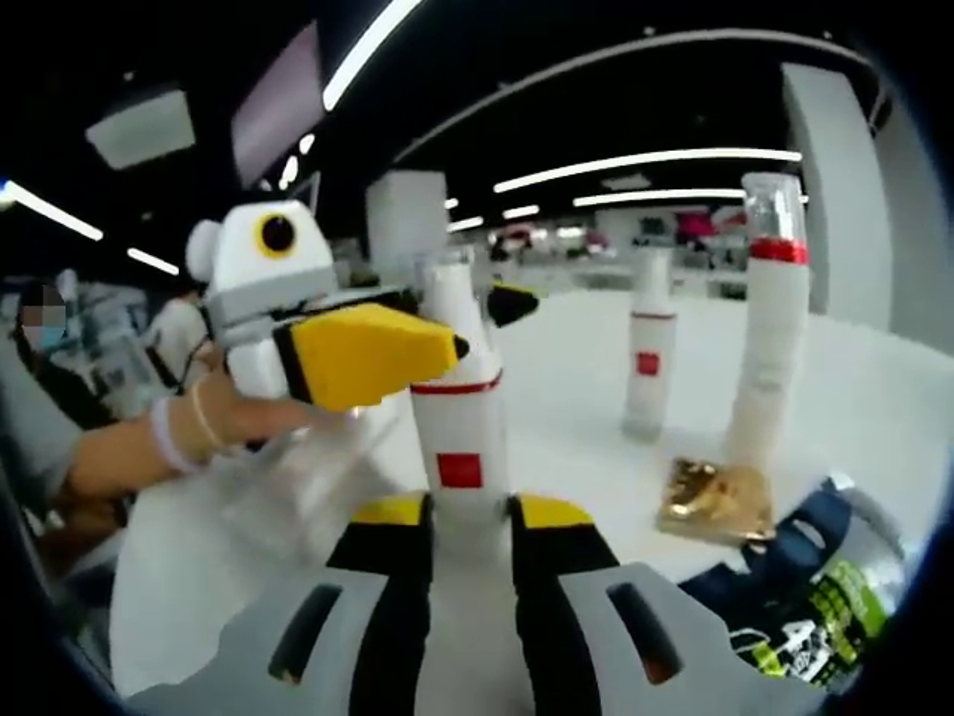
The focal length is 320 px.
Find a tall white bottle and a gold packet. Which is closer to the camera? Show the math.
Tall white bottle: at (458, 406), depth ≈ 9.3 cm
Gold packet: at (713, 503), depth ≈ 11.3 cm
Depths: 9.3 < 11.3
Answer: tall white bottle
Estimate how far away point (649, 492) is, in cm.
13.8
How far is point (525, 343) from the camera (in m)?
0.454
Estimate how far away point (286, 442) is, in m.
0.225
